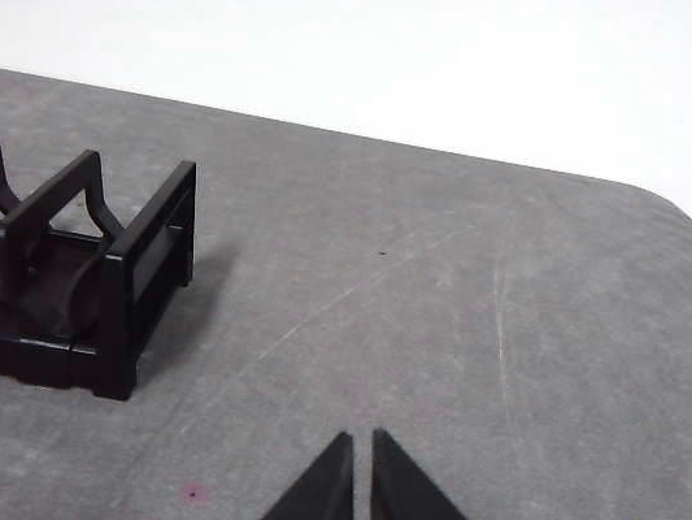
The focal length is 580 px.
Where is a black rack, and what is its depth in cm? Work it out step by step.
Pixel: (46, 306)
Endpoints: (38, 384), (72, 162)
Apparent span = √((72 - 38)² + (384 - 162)²) = 225 px
Actual span ≈ 11.6 cm
Distance from the camera = focal length × actual span / apparent span = 580 × 11.6 / 225 = 29.9 cm
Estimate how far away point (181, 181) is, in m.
0.320
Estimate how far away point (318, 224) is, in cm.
48.0
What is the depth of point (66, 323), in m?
0.280
